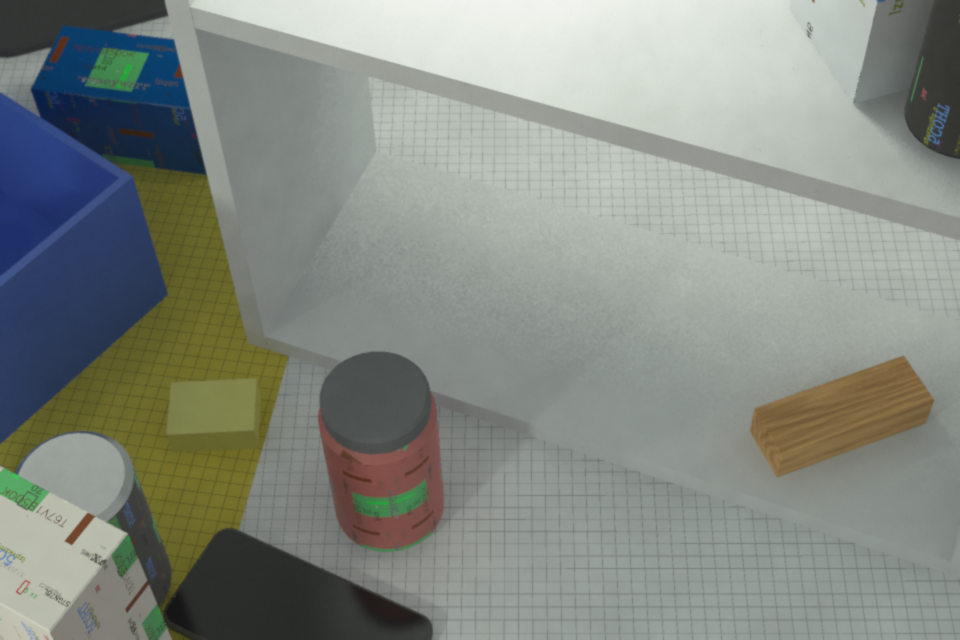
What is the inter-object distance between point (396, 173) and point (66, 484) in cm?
37.1

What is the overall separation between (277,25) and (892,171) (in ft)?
1.020

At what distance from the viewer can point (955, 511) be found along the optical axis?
94.1cm

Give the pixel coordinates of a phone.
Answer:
[280,599]

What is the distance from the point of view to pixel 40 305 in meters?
0.967

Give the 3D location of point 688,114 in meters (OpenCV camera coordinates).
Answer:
(0.099, -0.098, 0.750)

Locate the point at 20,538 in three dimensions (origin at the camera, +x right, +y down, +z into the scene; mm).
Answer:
(-211, 100, 721)

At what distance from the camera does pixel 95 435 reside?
86.0 centimetres

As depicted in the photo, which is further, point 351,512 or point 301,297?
point 301,297

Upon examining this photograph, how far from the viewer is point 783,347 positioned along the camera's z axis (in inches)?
40.01

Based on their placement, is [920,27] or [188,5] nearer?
[920,27]

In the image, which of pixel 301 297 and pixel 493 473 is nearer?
pixel 493 473

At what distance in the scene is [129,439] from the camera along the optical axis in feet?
3.292

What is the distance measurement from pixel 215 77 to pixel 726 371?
1.233 feet

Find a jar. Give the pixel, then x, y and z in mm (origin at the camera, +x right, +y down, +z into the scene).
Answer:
[382,450], at (-53, 71, 858)

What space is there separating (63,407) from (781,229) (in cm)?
50.1

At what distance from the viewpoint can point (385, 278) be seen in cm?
105.8

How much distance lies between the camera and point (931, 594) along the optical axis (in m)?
0.925

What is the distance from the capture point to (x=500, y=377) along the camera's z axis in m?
1.008
